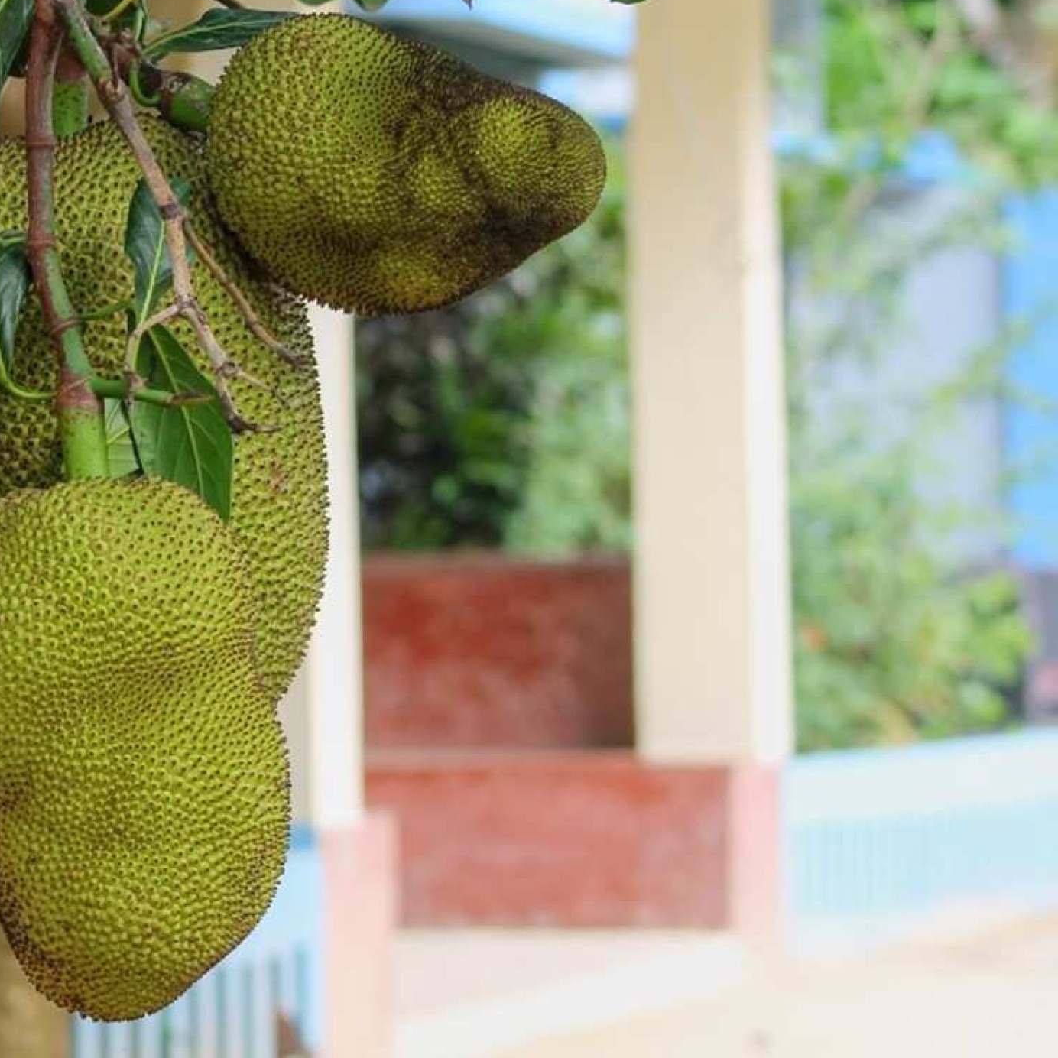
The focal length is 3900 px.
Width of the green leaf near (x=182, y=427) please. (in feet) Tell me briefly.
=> Roughly 0.2 feet.
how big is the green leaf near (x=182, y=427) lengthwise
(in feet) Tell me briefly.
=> Around 0.4 feet, longest side.
